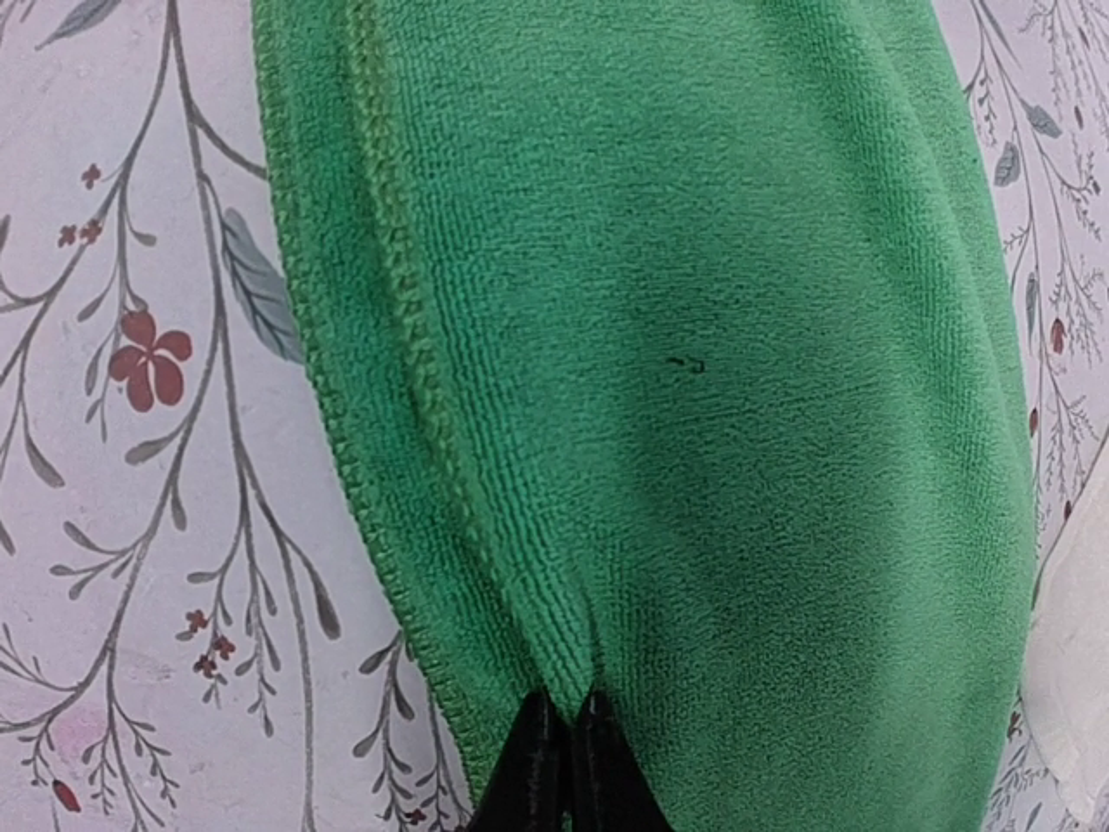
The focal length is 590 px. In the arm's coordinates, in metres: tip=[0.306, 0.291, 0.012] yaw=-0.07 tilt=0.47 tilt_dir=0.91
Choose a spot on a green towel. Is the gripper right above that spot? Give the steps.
Green towel: at (645, 267)
Where the gripper would land: (563, 710)
Offset right in the image: about 0.015 m
Offset up in the image: about 0.075 m
Image right, in the arm's axes = (cos(yaw), sin(yaw)) = (cos(-0.07), sin(-0.07)) = (0.998, -0.070)
Image up, in the arm's axes = (-sin(yaw), cos(yaw)) = (0.070, 0.998)
Move = offset right * image right + offset up * image up = 0.015 * (0.998, -0.070) + 0.075 * (0.070, 0.998) = (0.020, 0.074) m
New position = tip + move = (0.306, 0.291) + (0.020, 0.074) = (0.326, 0.365) m
Length of the move = sqrt(0.020^2 + 0.074^2) = 0.077 m
Lined up (within 0.02 m)? 0.077 >= 0.02, so no
